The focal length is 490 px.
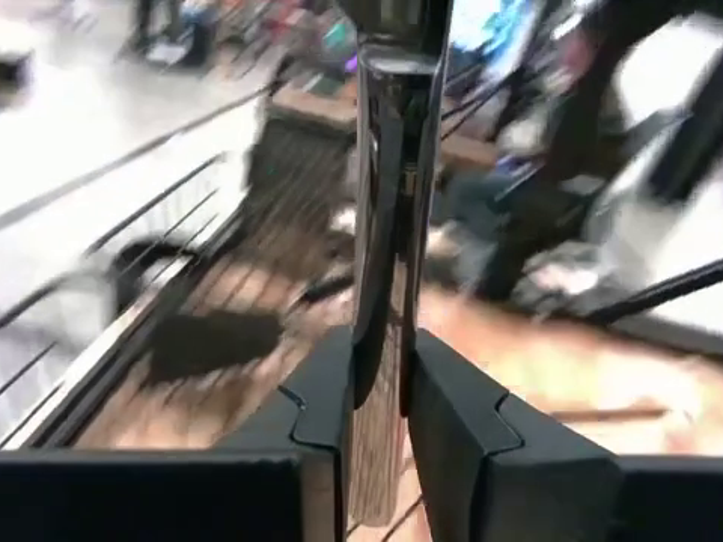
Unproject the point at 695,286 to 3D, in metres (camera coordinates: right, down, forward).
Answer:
(0.427, 0.021, 0.643)

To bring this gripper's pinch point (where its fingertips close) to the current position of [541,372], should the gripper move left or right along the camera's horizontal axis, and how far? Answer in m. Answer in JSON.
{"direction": "right", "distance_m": 0.198}

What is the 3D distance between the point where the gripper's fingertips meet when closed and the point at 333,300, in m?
0.421

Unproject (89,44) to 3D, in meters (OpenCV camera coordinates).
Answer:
(-2.303, -1.918, 3.994)

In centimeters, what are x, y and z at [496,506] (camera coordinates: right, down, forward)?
(1.6, 2.9, 6.0)

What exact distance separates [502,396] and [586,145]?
0.571 metres

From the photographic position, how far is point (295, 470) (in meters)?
0.034

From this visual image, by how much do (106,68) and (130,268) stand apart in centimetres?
451.8

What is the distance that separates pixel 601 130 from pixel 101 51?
4793 mm

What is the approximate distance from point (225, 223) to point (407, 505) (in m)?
0.368

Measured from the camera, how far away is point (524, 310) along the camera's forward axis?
67.9cm

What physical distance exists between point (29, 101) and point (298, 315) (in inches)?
142.33

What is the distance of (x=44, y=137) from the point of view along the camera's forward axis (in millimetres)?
2774

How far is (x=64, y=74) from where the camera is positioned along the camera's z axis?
3.763 metres

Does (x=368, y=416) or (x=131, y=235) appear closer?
(x=368, y=416)

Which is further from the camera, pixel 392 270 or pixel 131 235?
pixel 131 235

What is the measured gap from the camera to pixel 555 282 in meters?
0.742

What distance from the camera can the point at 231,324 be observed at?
383 millimetres

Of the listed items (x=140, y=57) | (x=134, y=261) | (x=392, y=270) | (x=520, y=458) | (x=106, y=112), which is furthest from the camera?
(x=140, y=57)

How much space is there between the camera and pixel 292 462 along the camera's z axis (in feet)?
0.117

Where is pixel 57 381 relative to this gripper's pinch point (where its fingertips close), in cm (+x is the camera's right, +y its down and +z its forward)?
(-22.6, 6.1, 23.2)

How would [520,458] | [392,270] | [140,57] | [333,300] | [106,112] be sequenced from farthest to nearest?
[140,57] → [106,112] → [333,300] → [392,270] → [520,458]

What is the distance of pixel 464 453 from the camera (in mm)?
69

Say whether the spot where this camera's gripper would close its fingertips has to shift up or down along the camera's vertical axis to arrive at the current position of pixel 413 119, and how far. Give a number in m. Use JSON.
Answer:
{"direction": "up", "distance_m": 0.043}

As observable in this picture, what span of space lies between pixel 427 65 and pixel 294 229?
1.677 feet

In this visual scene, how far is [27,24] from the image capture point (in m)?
3.760

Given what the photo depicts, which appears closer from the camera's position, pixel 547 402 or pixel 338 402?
pixel 338 402
